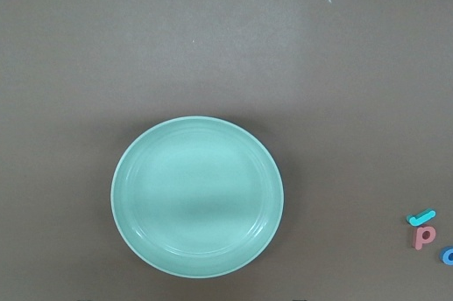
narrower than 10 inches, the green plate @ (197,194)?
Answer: yes
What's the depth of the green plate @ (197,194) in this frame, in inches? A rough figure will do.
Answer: about 16 inches
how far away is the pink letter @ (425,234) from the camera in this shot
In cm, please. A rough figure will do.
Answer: about 43 centimetres
